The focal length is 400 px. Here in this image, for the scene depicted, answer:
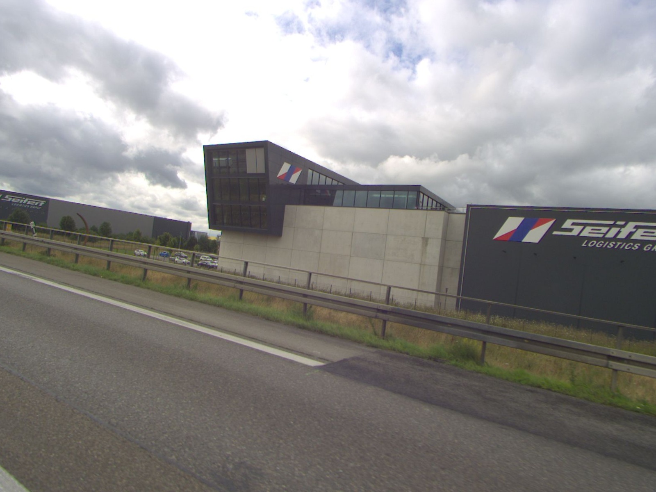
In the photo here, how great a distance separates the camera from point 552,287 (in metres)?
53.2

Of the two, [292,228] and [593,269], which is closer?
[593,269]

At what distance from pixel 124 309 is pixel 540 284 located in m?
56.4

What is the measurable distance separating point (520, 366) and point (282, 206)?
5951cm

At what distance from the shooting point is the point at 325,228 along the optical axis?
72.3 meters

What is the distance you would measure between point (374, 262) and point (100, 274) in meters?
56.3

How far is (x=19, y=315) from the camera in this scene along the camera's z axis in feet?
19.9

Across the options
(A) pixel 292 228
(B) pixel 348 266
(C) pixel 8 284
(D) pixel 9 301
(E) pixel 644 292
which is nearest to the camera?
(D) pixel 9 301

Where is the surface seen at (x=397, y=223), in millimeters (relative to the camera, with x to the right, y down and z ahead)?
(11086, -3523, 65205)

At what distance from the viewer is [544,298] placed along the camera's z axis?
53.5 metres

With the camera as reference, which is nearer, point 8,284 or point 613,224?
point 8,284

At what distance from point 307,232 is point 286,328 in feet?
217

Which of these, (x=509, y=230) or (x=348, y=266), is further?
(x=348, y=266)

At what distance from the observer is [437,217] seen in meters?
61.8

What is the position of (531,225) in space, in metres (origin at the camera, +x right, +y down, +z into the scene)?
(27.38, -2.66, 55.00)

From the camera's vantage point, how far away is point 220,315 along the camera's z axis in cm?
857

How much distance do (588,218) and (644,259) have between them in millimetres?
7374

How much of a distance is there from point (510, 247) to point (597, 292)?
1135 centimetres

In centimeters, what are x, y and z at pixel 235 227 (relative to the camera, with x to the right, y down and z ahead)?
(-1817, -345, 7948)

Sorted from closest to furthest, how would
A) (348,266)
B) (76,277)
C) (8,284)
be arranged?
(8,284) → (76,277) → (348,266)

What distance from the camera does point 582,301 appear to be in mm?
51320

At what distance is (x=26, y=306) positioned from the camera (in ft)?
21.9

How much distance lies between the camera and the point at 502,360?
22409 millimetres
